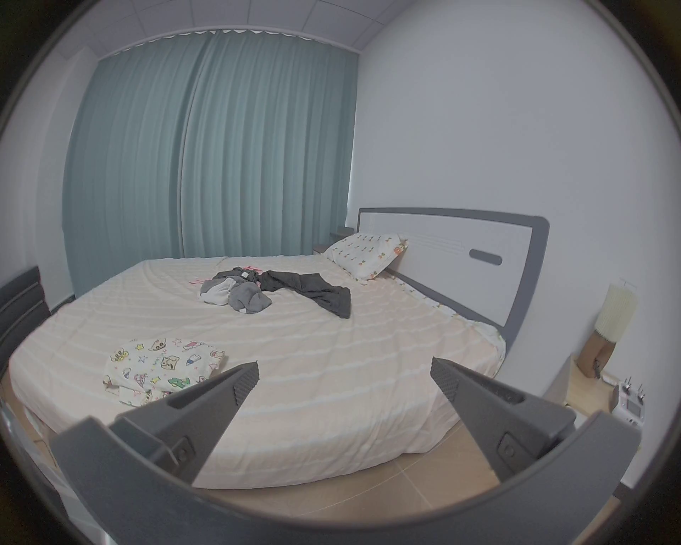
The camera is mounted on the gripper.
<question>The point at (210, 139) — depth, in feet?</question>
<answer>4.0 feet</answer>
<question>dist the point at (313, 132) to the point at (350, 185), in feet?</question>
<answer>2.2 feet</answer>
<question>Does the camera see the point at (313, 132) from a shorter distance than the point at (472, 176)? Return a boolean.</question>
<answer>false</answer>
